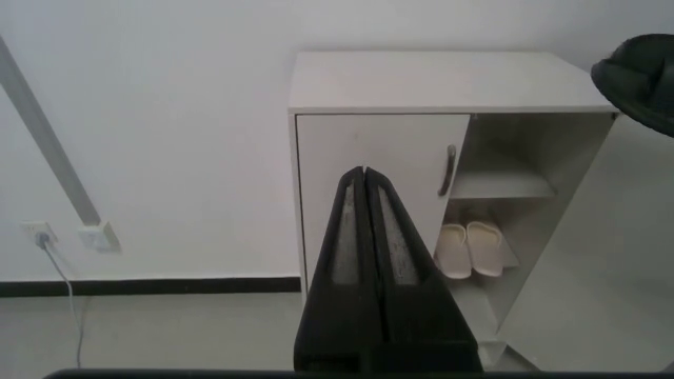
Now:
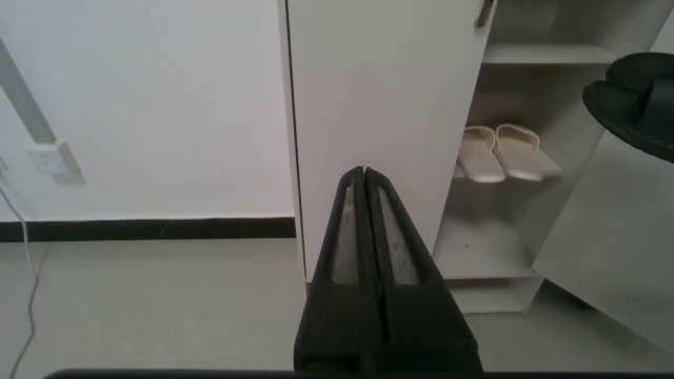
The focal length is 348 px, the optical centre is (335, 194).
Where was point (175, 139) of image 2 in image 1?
[201, 220]
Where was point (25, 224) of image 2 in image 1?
[69, 283]
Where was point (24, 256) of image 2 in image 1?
[69, 306]
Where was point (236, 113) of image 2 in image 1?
[253, 202]
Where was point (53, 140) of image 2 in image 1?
[98, 222]
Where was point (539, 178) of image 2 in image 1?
[499, 273]
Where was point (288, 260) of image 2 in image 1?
[293, 312]
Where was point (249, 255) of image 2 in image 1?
[261, 308]
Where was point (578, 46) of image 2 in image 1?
[527, 177]
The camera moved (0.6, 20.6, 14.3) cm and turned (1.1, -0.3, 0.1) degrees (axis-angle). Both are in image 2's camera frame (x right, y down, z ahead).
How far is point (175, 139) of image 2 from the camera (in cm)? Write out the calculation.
Match in image 1: (201, 220)
Lens distortion: small
Without the rotation = (201, 220) rotated by (-1.1, 0.3, -0.1) degrees = (203, 227)
Disparity in y = 227 − 139 = 88 px
Pixels from centre = 227 − 194 = 33 px
Depth = (focal length × move down − pixels from centre × move ahead) / disparity = (348 × 20.6 − 33 × 14.3) / 88 = (7168.8 − 471.9) / 88 = 6696.9 / 88 = 76.1 cm
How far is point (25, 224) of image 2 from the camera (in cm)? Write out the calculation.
Match in image 1: (69, 283)
Lens distortion: small
Without the rotation = (69, 283) rotated by (-1.1, 0.3, -0.1) degrees = (71, 290)
Disparity in y = 290 − 224 = 66 px
Pixels from centre = 290 − 194 = 96 px
Depth = (focal length × move down − pixels from centre × move ahead) / disparity = (348 × 20.6 − 96 × 14.3) / 66 = (7168.8 − 1372.8) / 66 = 5796 / 66 = 87.8 cm
